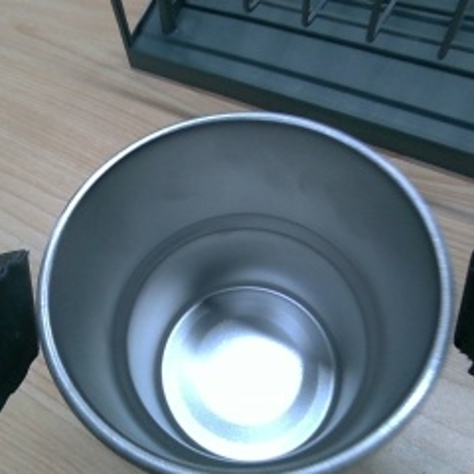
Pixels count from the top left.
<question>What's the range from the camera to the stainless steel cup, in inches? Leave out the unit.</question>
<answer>5</answer>
